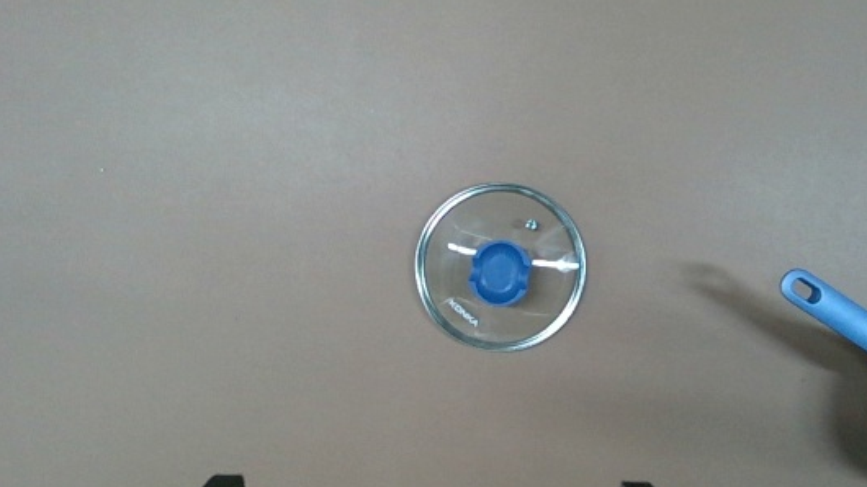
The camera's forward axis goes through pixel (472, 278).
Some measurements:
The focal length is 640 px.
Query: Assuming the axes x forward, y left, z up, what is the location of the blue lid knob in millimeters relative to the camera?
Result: (596, -24, -2)
